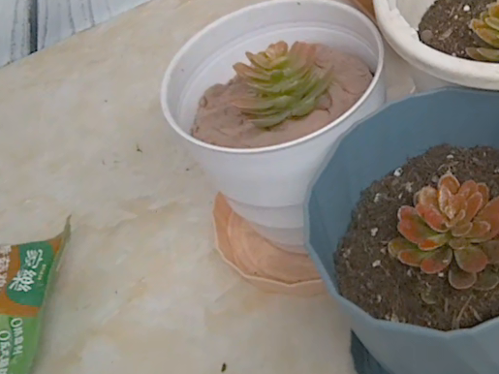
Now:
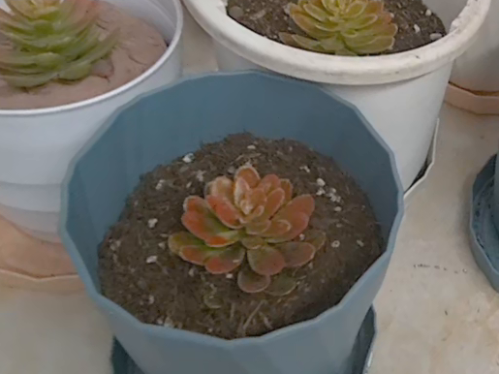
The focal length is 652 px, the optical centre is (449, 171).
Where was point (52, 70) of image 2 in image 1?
[286, 109]
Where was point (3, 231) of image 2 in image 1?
[261, 246]
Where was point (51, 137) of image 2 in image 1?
[290, 166]
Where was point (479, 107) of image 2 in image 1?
out of view
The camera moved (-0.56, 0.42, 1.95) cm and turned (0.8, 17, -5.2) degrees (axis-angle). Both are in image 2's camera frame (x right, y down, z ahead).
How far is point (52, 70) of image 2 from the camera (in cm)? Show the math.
In image 1: (286, 109)
Lens distortion: small, but non-square pixels can throw off triangulation
Estimated depth ≈ 31.1 cm
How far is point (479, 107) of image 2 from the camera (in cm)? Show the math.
In image 1: out of view, so can't triangulate
Estimated depth ≈ 50.0 cm
